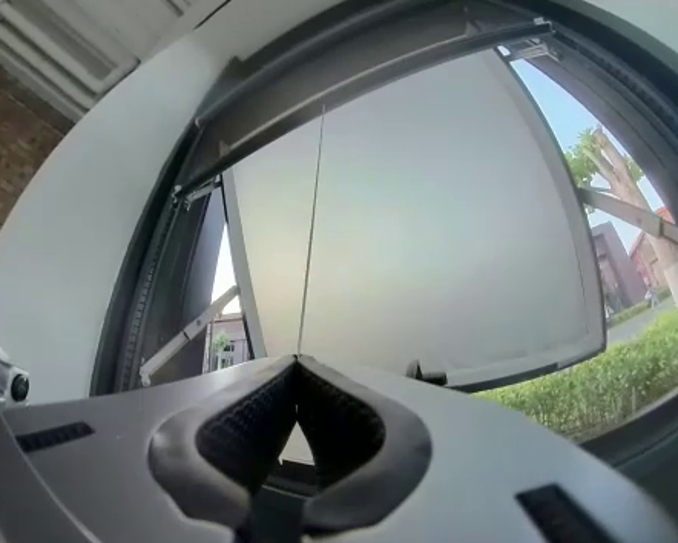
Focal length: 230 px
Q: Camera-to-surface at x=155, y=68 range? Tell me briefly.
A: Around 43 centimeters.
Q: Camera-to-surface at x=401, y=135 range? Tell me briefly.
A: Around 47 centimeters.
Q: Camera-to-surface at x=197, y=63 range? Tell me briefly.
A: Around 62 centimeters.
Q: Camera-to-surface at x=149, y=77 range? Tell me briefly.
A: Around 42 centimeters.
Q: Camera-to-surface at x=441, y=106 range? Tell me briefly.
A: Around 43 centimeters.
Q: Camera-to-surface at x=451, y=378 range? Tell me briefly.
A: Around 44 centimeters.
